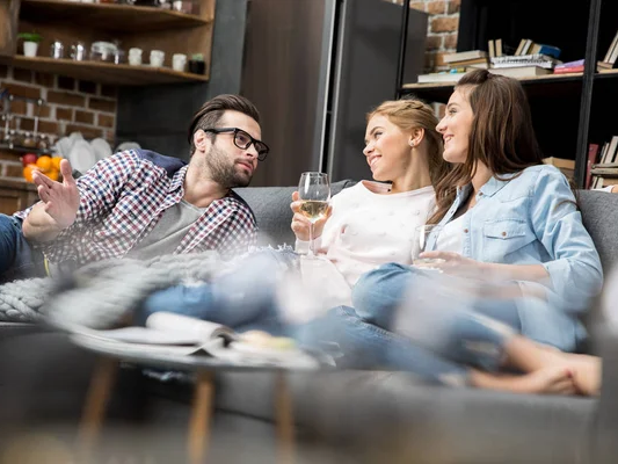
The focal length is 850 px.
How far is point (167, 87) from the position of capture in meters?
3.69

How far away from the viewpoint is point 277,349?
24cm

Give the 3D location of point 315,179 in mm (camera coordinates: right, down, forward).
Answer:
(8, -58, 932)

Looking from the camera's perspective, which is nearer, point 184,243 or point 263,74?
point 184,243

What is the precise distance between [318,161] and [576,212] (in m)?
2.24

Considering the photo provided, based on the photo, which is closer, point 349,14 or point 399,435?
point 399,435

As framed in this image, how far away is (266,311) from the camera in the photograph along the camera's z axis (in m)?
0.25

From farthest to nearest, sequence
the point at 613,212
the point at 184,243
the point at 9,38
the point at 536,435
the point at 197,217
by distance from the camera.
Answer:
1. the point at 9,38
2. the point at 613,212
3. the point at 197,217
4. the point at 184,243
5. the point at 536,435

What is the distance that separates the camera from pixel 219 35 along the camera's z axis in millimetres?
3531

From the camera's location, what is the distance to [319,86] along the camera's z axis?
11.0ft

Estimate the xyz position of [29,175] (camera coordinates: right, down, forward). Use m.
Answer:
(-1.08, -0.22, 3.26)

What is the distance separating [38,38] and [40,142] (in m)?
0.43

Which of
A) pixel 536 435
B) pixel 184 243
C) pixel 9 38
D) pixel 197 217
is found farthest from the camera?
pixel 9 38

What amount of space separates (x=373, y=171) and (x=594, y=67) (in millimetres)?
1470

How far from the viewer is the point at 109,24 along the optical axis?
3.64m

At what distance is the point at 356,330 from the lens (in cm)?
27

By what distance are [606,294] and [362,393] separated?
7 cm

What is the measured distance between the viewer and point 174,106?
12.0 feet

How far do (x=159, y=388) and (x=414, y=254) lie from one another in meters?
0.21

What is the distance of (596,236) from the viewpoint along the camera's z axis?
46.8 inches

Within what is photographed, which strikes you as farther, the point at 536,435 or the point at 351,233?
the point at 351,233

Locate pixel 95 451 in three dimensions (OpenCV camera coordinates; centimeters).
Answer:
(-6, 6, 22)

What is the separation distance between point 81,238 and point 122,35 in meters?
3.59
